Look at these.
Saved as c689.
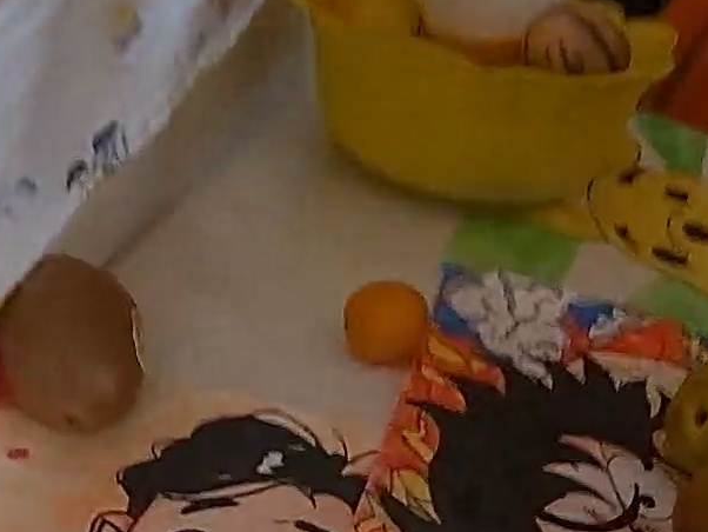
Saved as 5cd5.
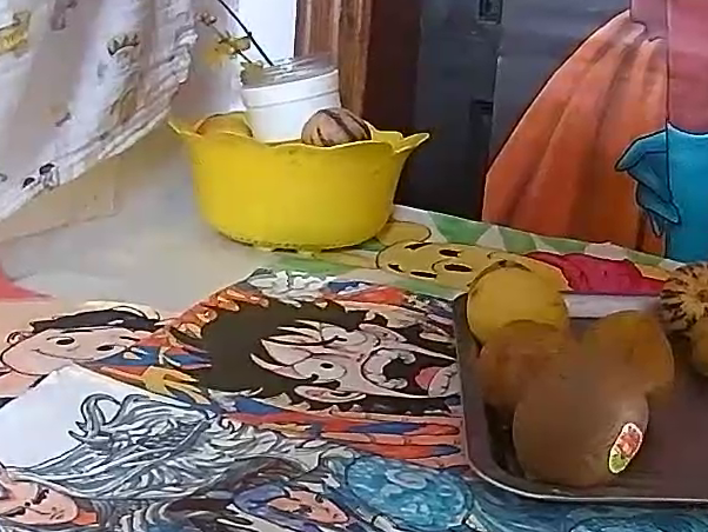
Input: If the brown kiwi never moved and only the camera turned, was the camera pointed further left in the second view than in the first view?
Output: yes
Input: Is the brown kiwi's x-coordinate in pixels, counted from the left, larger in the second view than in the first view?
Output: yes
